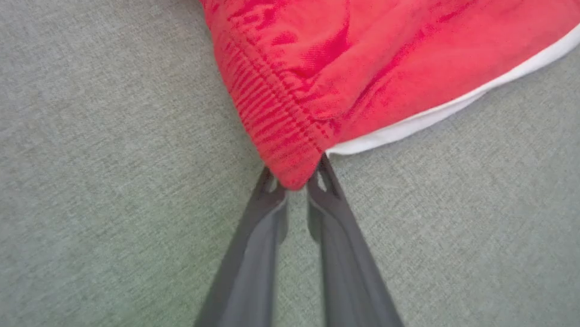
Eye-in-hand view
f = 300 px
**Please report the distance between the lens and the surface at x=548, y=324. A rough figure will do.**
15 cm

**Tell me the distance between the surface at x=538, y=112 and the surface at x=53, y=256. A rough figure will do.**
25 cm

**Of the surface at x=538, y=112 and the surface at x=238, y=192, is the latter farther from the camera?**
nope

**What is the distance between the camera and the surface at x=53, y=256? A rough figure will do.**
11 cm

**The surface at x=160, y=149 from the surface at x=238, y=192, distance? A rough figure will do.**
4 cm

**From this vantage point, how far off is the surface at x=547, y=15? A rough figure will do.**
18 cm

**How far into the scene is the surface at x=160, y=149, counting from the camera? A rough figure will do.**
12 cm

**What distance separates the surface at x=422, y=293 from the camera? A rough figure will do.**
13 cm

